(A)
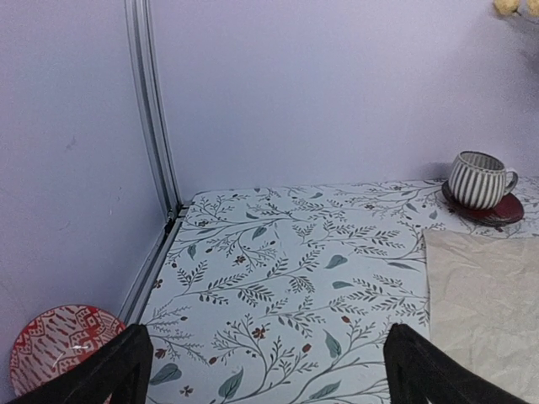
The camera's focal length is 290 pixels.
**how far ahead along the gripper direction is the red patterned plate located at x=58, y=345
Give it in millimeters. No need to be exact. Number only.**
54

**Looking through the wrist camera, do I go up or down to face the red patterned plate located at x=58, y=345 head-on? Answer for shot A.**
down

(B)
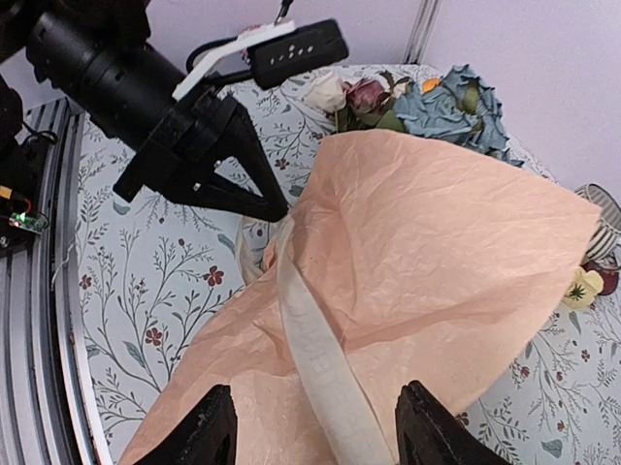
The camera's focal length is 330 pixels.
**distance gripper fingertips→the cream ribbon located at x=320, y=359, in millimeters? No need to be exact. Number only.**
52

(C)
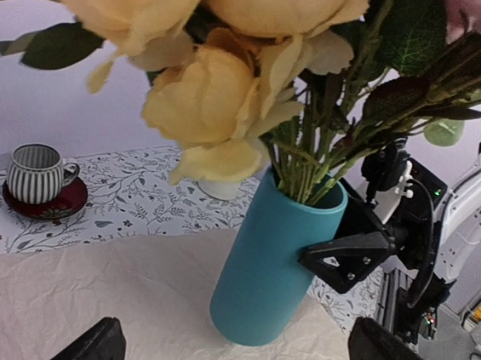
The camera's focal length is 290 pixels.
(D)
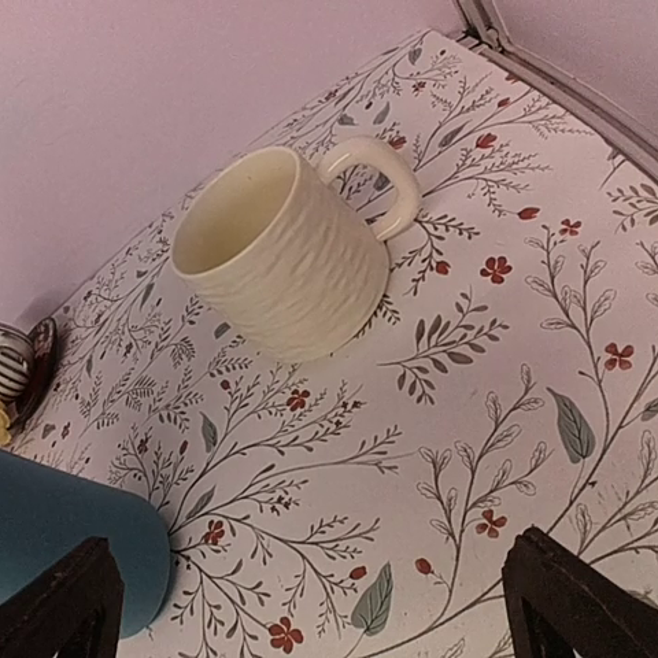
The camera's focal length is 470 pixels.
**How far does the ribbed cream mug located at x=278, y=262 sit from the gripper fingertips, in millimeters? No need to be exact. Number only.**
144

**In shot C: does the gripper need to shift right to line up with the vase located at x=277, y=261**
Yes

